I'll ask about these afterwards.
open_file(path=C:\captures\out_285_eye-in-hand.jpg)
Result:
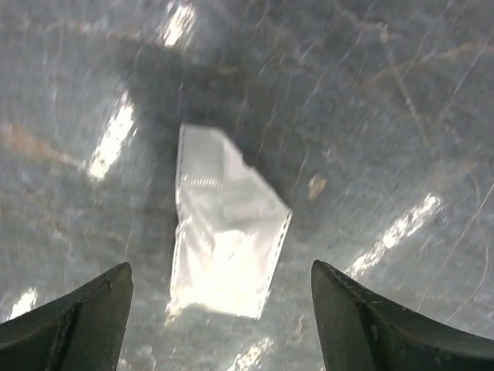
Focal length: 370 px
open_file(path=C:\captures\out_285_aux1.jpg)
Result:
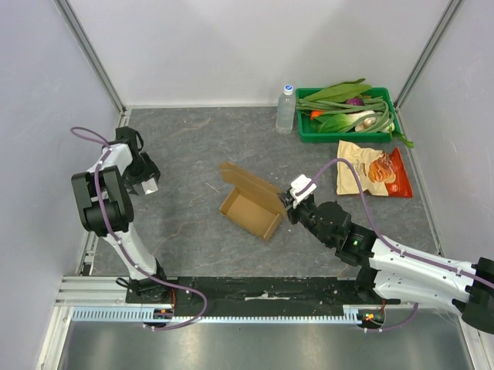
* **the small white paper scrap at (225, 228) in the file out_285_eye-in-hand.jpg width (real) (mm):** 47
